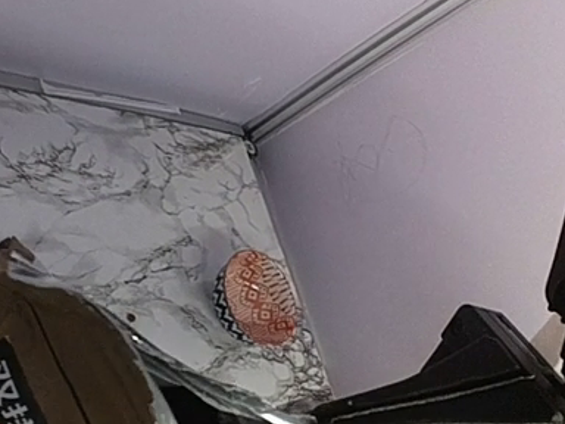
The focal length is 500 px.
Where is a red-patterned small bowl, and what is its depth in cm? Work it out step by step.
Position in the image: (255, 301)
Edges: (256, 251), (256, 342)
Span in the image = 342 − 251 = 91 px
Real span ≈ 11.0 cm
Depth = focal length × real span / span in the image = 500 × 11.0 / 91 = 60.4 cm
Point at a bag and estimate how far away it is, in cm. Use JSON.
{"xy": [16, 389], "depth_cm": 12.7}
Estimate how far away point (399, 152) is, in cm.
70.6
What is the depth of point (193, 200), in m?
0.643
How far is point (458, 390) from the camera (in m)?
0.143
